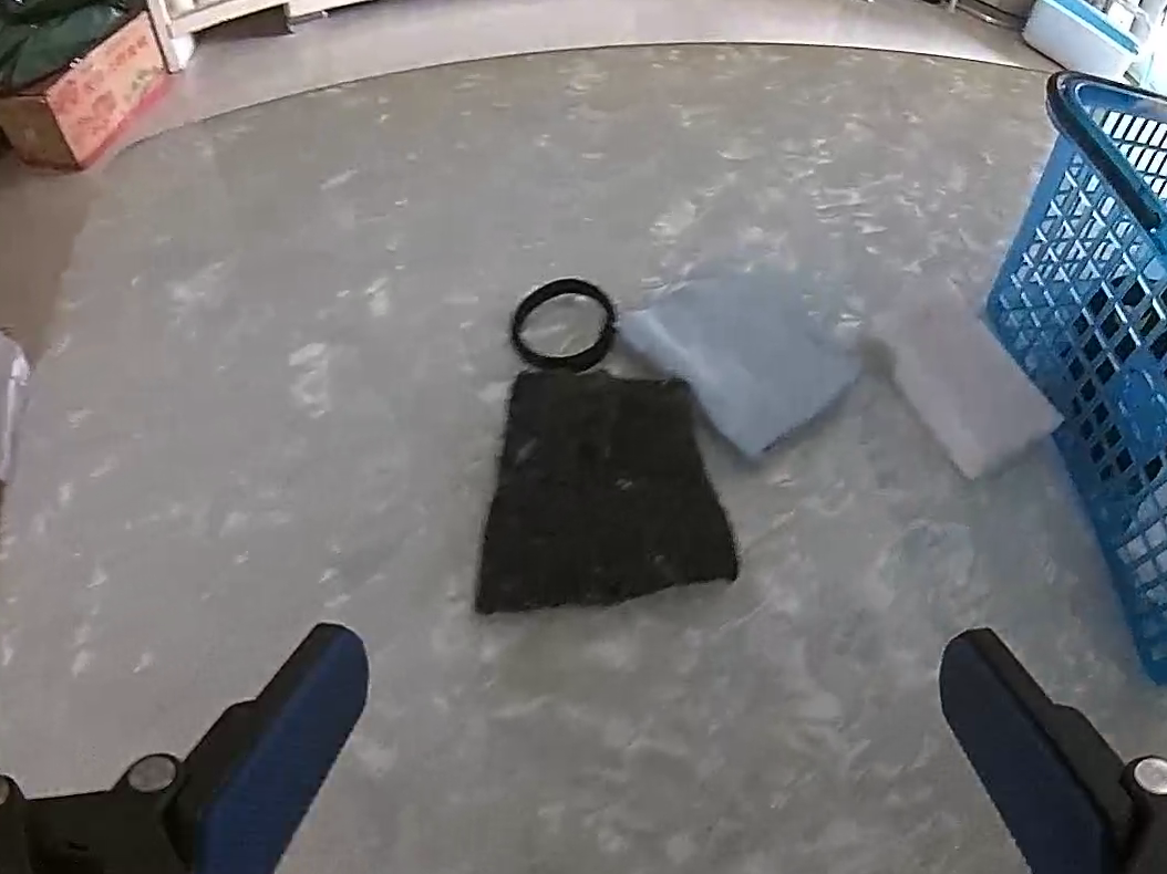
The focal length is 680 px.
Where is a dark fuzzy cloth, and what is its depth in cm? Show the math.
Pixel: (603, 509)
Edges: (496, 493), (706, 477)
Apparent size = sqrt((706 - 496)^2 + (493 - 477)^2) = 211 px
Physical size ≈ 7.5 cm
Distance from the camera = focal length * physical size / apparent size = 680 * 7.5 / 211 = 24.2 cm
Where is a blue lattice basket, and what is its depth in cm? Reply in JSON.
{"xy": [1145, 294], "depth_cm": 19.6}
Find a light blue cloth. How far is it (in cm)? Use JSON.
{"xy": [745, 340], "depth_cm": 28.0}
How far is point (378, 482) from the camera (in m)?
0.242
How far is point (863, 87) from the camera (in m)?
0.415
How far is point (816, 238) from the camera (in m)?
0.328
